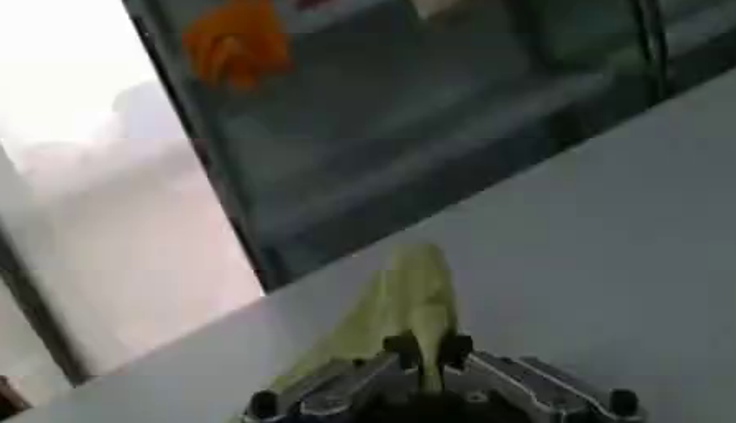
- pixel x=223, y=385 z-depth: 45.8 cm
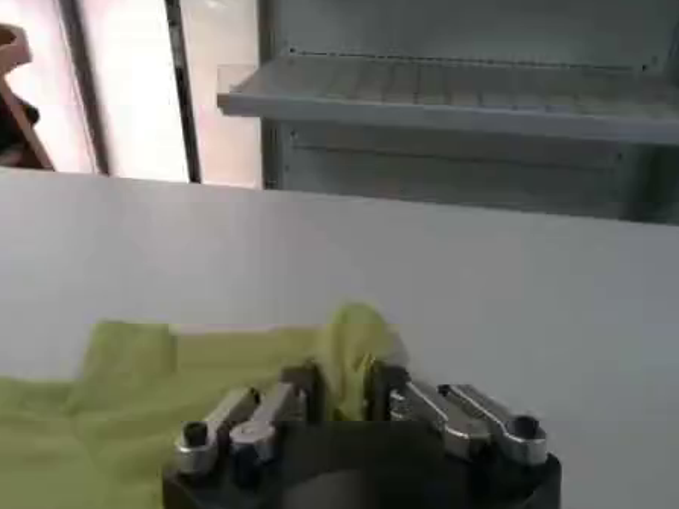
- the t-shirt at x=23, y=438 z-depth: 19.6 cm
